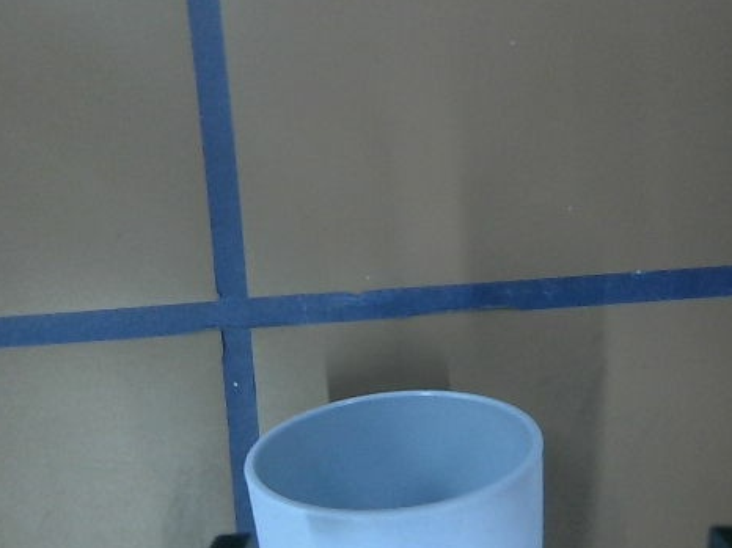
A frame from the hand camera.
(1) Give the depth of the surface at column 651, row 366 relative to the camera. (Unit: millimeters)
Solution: The range from the camera to the surface at column 651, row 366 is 227 millimeters.
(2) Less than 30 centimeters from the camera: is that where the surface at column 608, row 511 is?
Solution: Yes.
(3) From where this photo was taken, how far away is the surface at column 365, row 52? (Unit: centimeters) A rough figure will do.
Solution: The z-distance from the camera to the surface at column 365, row 52 is 23 centimeters.
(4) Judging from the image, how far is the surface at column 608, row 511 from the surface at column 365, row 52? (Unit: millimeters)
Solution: The distance of the surface at column 608, row 511 from the surface at column 365, row 52 is about 166 millimeters.
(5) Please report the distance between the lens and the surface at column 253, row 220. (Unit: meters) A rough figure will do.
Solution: Relative to the camera, the surface at column 253, row 220 sits at a depth of 0.23 meters.
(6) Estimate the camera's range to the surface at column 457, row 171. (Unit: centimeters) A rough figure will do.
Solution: In this image, the depth of the surface at column 457, row 171 is roughly 23 centimeters.
